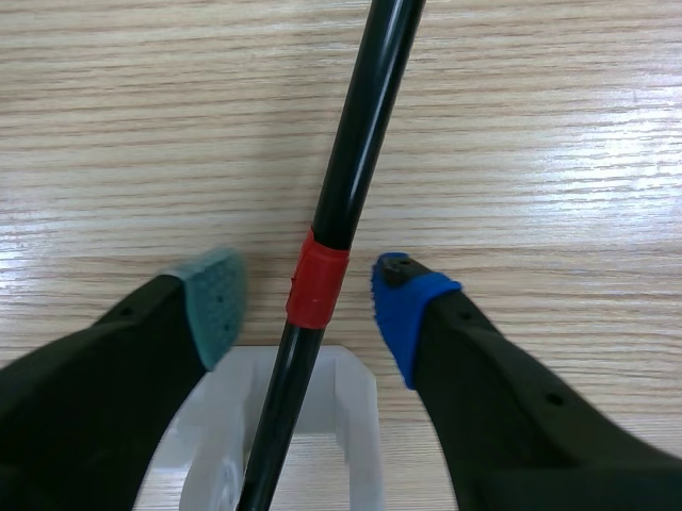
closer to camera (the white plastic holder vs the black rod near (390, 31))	The black rod.
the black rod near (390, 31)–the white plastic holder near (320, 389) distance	116 millimeters.
